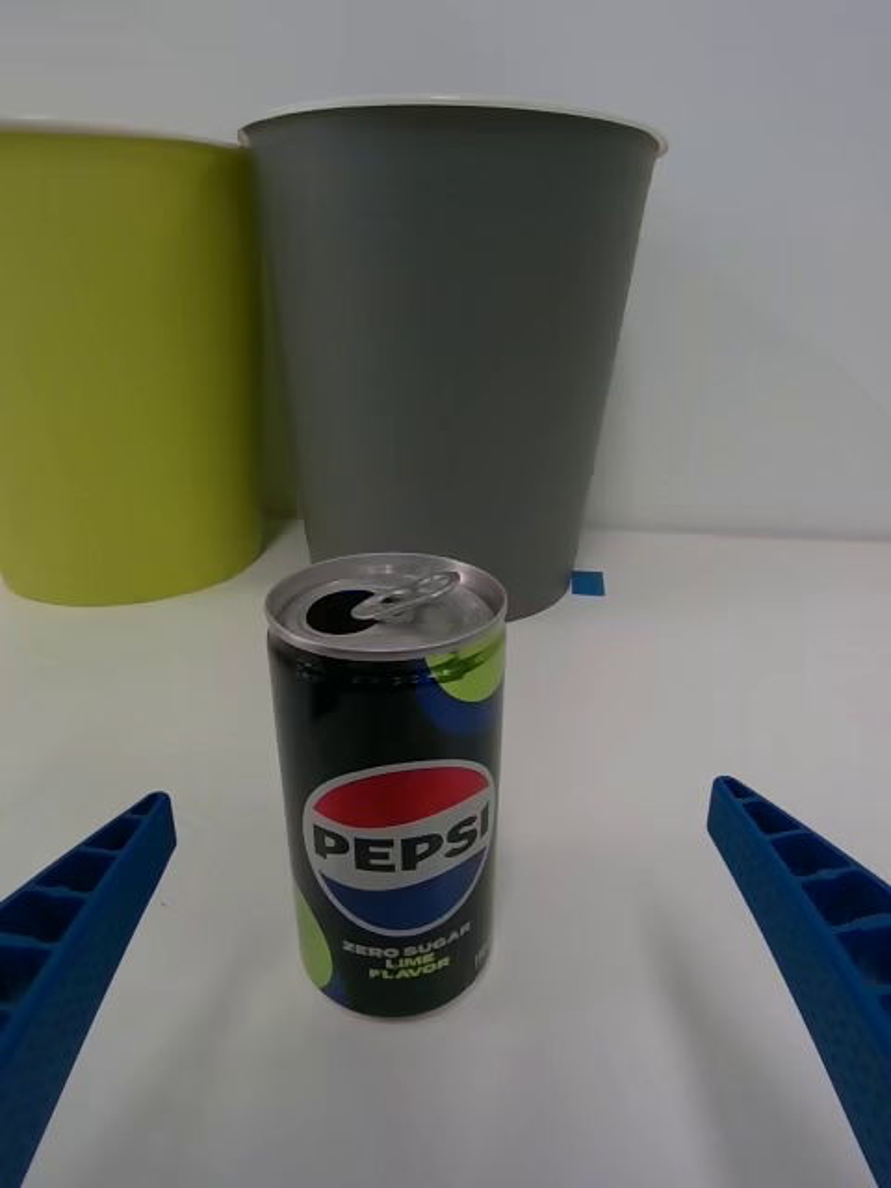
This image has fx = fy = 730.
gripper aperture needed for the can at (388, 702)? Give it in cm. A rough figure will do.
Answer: About 5 centimetres.
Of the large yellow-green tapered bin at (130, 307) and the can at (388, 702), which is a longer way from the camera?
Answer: The large yellow-green tapered bin is the farther one.
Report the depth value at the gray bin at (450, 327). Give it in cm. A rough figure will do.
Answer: 31 centimetres.
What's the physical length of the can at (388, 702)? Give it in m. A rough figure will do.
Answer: About 0.11 metres, I think.
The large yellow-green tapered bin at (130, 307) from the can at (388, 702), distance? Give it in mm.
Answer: Straight line: 291 millimetres.
